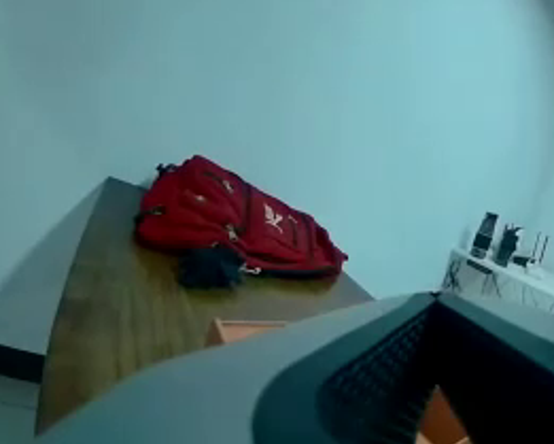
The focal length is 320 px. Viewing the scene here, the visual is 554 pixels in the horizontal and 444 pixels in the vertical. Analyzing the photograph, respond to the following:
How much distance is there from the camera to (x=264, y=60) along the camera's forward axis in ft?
3.023

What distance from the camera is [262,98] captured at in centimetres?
96.6

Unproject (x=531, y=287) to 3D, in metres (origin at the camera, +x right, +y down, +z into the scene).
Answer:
(1.094, 0.368, 1.158)

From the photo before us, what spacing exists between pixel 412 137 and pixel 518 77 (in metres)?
0.901

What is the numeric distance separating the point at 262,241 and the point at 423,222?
0.962 metres

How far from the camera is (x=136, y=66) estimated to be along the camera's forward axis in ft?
2.732

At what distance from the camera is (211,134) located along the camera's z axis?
964 mm

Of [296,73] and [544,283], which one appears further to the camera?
[544,283]

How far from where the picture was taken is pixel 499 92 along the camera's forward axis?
51.09 inches

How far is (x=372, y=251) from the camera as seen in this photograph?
134.9 cm

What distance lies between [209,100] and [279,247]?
0.471 metres

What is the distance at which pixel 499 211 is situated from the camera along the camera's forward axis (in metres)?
1.633

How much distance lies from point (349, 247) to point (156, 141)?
2.583 ft

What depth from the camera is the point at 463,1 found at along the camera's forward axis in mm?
1026

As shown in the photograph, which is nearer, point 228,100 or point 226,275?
point 226,275

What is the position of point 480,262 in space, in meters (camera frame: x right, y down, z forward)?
(0.971, 0.247, 1.391)

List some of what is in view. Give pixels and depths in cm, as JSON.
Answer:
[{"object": "orange box", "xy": [446, 436], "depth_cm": 34.7}]

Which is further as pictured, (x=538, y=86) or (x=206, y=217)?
(x=538, y=86)
